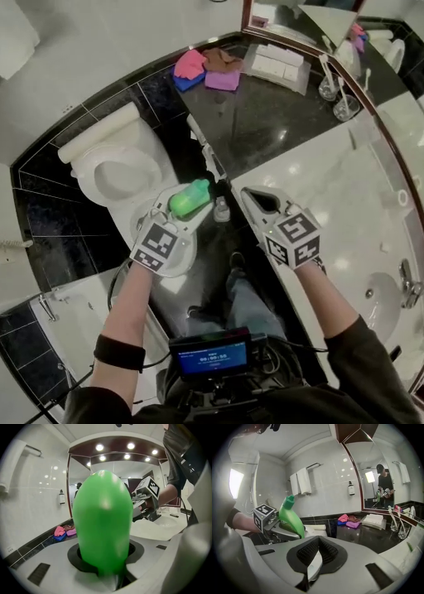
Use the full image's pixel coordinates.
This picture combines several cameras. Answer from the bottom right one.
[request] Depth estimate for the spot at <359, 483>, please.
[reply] 46.7 cm
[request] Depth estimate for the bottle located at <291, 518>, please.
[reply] 13.8 cm
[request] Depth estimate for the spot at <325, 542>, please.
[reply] 8.3 cm
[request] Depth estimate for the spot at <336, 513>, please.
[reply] 66.6 cm
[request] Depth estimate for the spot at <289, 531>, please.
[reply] 13.7 cm
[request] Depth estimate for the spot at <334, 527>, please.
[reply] 72.0 cm
